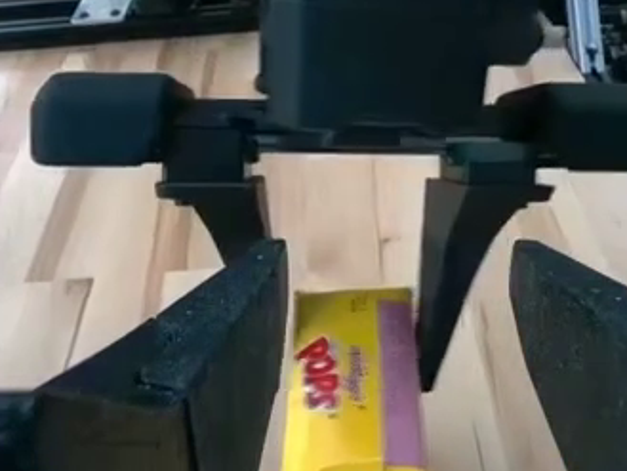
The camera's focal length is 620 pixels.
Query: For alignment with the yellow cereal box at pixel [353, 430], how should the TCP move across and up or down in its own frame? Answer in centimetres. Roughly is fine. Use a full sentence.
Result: The gripper should go 1 centimetre to the left and 8 centimetres down.
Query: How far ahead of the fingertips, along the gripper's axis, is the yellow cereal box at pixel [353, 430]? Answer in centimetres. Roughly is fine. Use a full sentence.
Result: Only counting the approach direction, the yellow cereal box at pixel [353, 430] is forward of the fingertip plane by 4 centimetres.
